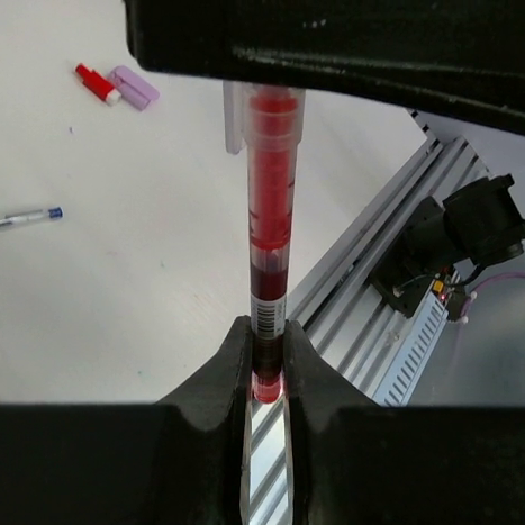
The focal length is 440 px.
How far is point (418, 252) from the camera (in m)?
0.521
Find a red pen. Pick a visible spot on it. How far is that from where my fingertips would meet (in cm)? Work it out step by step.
Where the fingertips would meet: pixel (272, 330), depth ≈ 14.9 cm
Red pen: pixel (100, 87), depth ≈ 37.7 cm
Ahead = object depth - fingertip depth = 37.7 - 14.9 = 22.8 cm
Right of the fingertips ≈ -15.2 cm
Down from the fingertips ≈ -18.1 cm
Total distance = √(ahead² + right² + down²) = √(22.8² + (-15.2)² + (-18.1)²) = 32.8 cm
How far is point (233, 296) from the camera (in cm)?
39.1
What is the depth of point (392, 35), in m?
0.061
